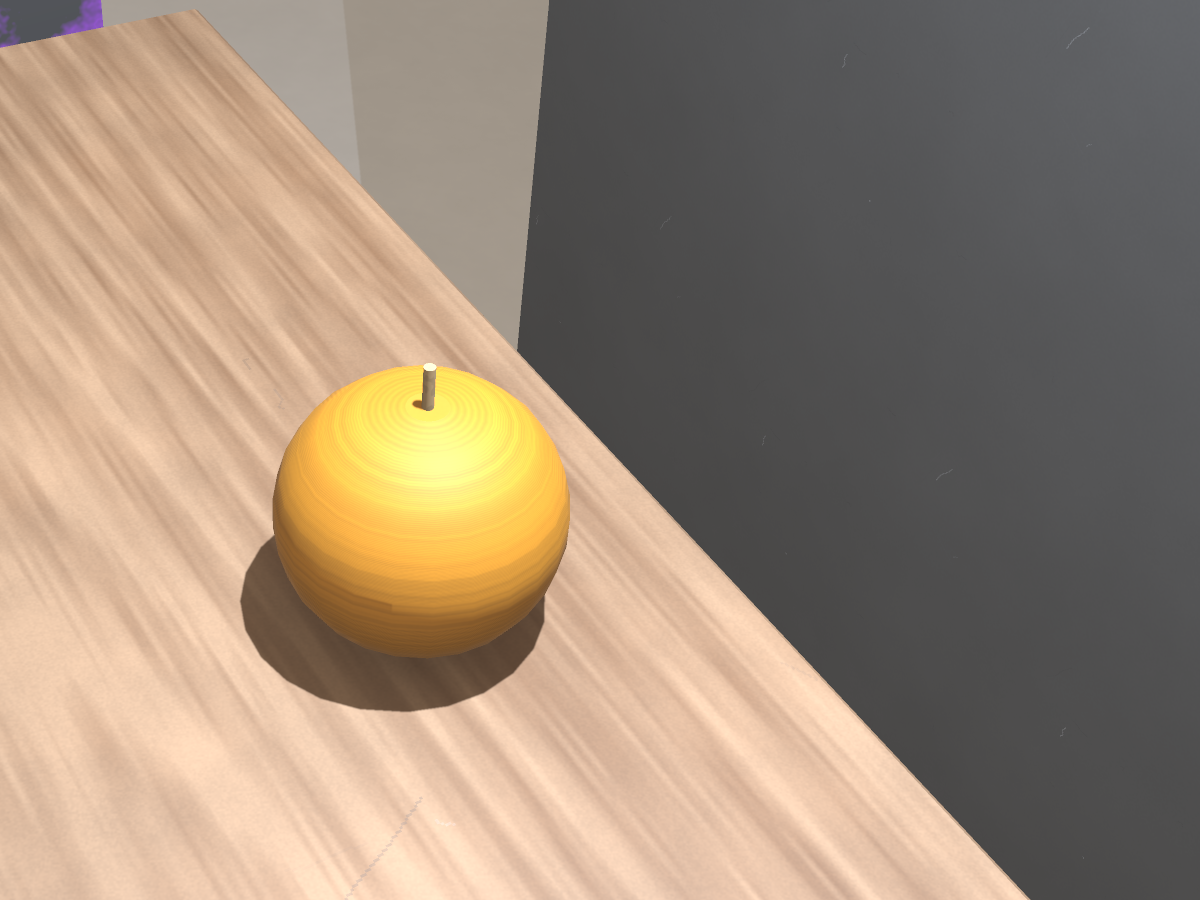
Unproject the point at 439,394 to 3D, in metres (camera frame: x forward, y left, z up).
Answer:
(0.364, 0.032, 0.011)

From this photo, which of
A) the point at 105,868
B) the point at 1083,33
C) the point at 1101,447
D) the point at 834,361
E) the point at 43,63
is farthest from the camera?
the point at 834,361

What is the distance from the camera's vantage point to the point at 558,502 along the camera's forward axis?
0.368m

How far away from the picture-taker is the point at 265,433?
0.435 meters

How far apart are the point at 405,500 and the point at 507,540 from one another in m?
0.022

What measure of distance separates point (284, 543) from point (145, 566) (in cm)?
5.0

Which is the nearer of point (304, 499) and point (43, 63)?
point (304, 499)

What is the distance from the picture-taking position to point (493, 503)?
0.353 meters

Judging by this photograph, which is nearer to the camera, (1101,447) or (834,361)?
(1101,447)

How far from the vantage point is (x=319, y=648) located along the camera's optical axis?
15.17 inches

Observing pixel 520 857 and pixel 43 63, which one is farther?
pixel 43 63

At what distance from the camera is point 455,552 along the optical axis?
351 millimetres

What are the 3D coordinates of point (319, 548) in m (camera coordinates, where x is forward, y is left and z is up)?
(0.355, 0.055, -0.019)

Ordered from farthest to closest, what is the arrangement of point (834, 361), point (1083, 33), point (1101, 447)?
point (834, 361) > point (1101, 447) > point (1083, 33)

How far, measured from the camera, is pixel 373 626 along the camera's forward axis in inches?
14.14

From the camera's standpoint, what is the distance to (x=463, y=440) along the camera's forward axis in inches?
14.01

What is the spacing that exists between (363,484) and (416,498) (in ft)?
0.036

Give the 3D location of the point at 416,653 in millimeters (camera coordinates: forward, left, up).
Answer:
(368, 37, -41)

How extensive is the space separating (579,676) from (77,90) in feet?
0.871

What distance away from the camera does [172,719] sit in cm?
36.7

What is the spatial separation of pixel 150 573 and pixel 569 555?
93 millimetres

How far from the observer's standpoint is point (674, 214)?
0.654 meters

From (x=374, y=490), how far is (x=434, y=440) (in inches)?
0.61
